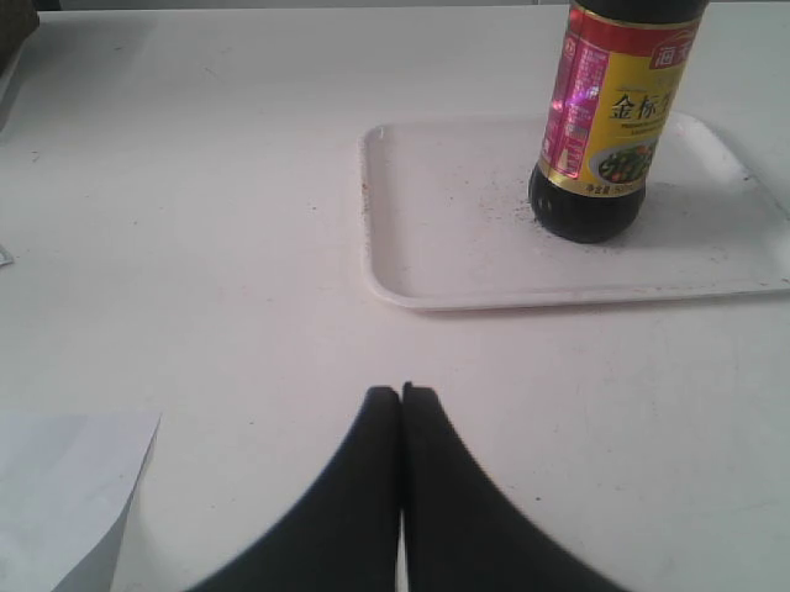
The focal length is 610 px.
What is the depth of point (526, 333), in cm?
31.6
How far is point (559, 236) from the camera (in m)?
0.369
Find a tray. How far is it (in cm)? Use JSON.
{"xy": [420, 236], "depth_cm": 37.3}
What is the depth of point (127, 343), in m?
0.311
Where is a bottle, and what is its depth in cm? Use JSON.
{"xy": [611, 117], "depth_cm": 30.7}
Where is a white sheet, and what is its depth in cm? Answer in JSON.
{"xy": [62, 495], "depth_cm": 25.2}
